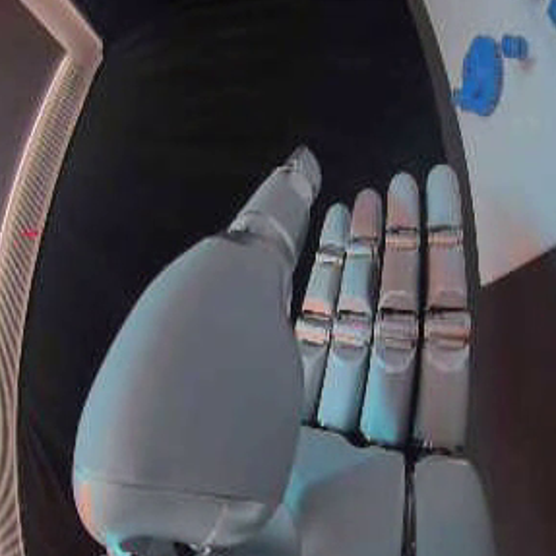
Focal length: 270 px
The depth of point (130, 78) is one hundred sixteen centimetres.
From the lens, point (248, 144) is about eighty-three centimetres away.
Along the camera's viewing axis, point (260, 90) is eighty-seven centimetres out.
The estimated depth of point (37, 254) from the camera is one hundred thirteen centimetres.
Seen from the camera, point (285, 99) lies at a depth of eighty-three centimetres.
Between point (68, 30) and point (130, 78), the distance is eighty-four centimetres.
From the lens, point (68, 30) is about one hundred sixteen centimetres away.
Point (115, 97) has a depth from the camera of one hundred sixteen centimetres.
